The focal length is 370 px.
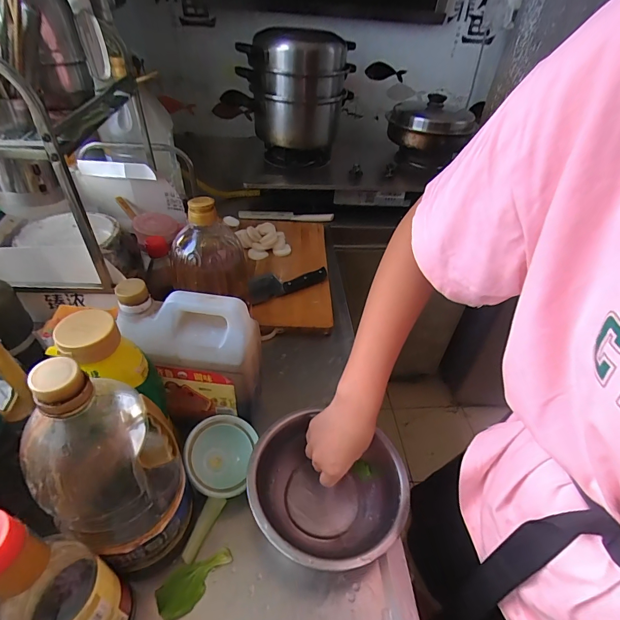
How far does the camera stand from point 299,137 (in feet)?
3.160

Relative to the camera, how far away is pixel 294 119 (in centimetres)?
92.8

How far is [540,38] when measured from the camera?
3.379 feet

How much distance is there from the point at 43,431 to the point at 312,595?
0.329 metres

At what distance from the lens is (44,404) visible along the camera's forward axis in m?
0.248

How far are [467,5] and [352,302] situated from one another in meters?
1.003

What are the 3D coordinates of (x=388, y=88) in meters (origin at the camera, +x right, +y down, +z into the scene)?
(0.267, -0.755, 1.249)

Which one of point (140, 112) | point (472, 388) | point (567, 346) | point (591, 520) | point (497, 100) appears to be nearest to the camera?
point (567, 346)

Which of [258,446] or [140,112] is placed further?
[140,112]

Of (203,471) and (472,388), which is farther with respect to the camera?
(472,388)

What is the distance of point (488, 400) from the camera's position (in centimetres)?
143.3

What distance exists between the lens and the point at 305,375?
0.623 meters

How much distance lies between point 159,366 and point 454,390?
1.237 metres

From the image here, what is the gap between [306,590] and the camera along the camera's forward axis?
1.327 feet

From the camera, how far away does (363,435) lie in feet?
1.388

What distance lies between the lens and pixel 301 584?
40.8 centimetres

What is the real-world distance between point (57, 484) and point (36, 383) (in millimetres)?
81

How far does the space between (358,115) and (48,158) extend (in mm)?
1152

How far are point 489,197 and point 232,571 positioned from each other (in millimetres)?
454

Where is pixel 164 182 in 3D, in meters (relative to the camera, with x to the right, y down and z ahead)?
(-0.259, -0.228, 0.654)

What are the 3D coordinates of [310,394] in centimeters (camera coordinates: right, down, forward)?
(0.1, 13.6, 59.2)

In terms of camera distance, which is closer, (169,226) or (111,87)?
(111,87)

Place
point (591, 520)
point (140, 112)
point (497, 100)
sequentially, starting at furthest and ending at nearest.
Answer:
point (497, 100)
point (140, 112)
point (591, 520)
